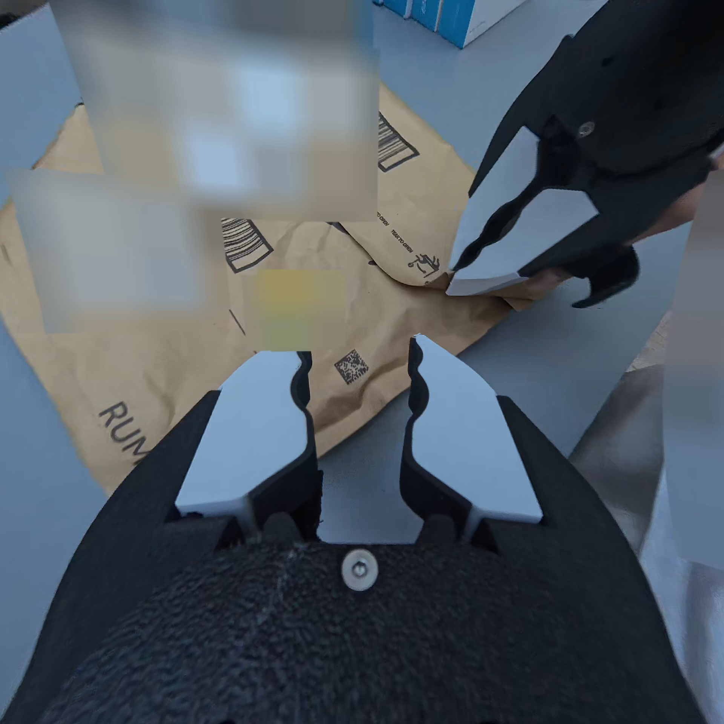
In camera coordinates, pixel <468, 29> has a depth of 33.6 centimetres.
In camera coordinates, pixel <510, 206> has a depth of 16.6 centimetres.
In camera coordinates, pixel <535, 637> has a depth of 4.2 centimetres.
In camera coordinates, pixel <467, 21> has a depth of 33.1 centimetres.
In camera coordinates, pixel <214, 440> has a depth of 7.5 centimetres.
In camera coordinates, pixel <594, 124> has a depth of 12.7 centimetres.
From where the picture was taken, pixel <630, 150> is about 11.9 centimetres away.
